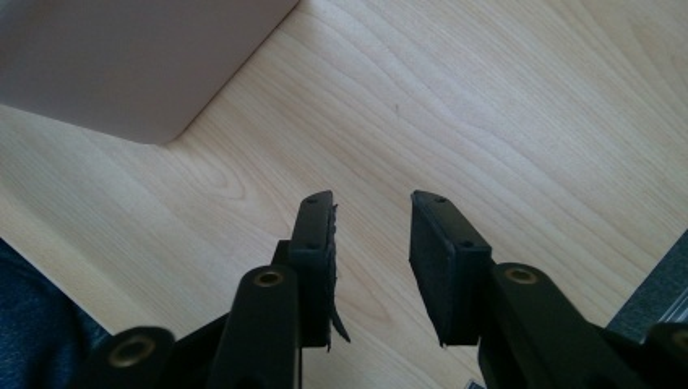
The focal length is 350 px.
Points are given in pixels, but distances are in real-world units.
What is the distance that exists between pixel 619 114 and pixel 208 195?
0.265m

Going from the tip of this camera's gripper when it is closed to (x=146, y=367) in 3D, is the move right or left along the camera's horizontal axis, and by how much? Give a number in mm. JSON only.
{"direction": "left", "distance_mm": 38}

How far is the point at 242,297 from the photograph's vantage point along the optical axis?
6.5cm

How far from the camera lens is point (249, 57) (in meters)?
0.225

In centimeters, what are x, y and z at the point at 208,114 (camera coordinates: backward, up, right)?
(-22.5, 5.2, -8.6)

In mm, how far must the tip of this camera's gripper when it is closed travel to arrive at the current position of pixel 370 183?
111

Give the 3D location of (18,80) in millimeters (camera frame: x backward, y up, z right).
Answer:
(-117, 39, -108)

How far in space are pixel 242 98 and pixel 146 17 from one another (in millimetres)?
90

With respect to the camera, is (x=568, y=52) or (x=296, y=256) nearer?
(x=296, y=256)

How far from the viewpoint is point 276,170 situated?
0.733ft

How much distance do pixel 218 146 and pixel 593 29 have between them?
0.819 ft

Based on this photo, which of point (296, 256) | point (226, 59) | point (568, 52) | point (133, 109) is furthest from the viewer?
point (568, 52)

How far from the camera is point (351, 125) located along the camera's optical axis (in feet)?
0.732

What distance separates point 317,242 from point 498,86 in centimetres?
19.3

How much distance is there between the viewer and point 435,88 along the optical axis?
0.223 meters

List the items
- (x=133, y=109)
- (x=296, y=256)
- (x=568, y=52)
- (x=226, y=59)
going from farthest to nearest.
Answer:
(x=568, y=52) > (x=226, y=59) > (x=133, y=109) > (x=296, y=256)

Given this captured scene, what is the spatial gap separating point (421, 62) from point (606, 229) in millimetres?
156

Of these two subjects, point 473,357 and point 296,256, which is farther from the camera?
point 473,357

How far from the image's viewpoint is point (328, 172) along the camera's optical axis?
0.223m

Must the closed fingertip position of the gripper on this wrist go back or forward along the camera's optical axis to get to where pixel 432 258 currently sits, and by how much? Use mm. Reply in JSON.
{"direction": "back", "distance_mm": 26}

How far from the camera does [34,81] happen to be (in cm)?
12.1

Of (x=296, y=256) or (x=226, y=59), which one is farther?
(x=226, y=59)

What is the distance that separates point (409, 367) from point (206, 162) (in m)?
0.182

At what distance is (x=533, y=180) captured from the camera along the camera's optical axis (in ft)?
0.722

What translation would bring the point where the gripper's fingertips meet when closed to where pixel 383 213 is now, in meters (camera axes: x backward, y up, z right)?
(-0.109, -0.003, 0.017)

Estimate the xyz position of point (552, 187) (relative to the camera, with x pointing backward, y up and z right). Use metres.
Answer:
(-0.220, 0.005, 0.132)

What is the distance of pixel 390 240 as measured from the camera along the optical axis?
221 mm
